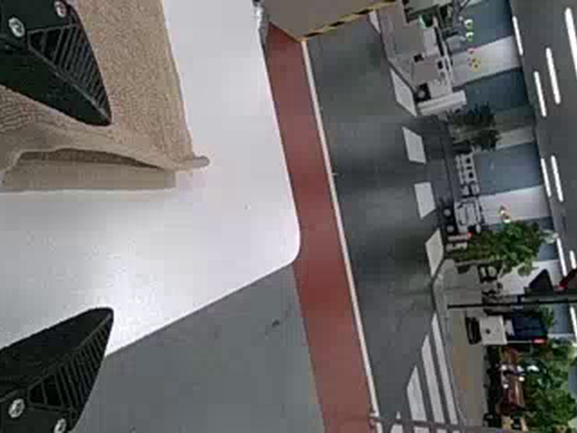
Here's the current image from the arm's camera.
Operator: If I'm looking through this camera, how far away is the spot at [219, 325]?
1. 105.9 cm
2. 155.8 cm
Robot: 2
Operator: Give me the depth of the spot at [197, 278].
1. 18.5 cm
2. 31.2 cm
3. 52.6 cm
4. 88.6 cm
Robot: 2
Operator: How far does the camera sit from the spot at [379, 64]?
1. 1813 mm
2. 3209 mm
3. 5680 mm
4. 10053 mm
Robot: 3
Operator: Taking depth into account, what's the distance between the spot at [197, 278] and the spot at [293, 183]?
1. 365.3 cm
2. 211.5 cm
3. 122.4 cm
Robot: 2
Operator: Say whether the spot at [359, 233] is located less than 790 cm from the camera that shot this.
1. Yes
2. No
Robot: 1
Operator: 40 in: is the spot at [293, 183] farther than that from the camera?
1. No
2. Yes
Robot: 2
